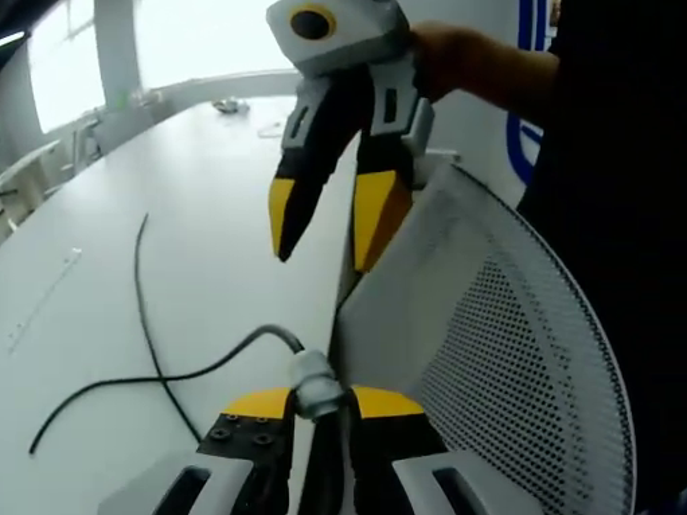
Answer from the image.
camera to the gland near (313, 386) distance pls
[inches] About 4.5 inches.
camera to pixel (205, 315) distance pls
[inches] About 13.9 inches.
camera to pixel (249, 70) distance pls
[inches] About 77.3 inches.
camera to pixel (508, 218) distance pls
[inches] About 6.6 inches.
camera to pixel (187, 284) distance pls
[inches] About 15.6 inches.
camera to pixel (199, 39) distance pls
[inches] About 67.1 inches.
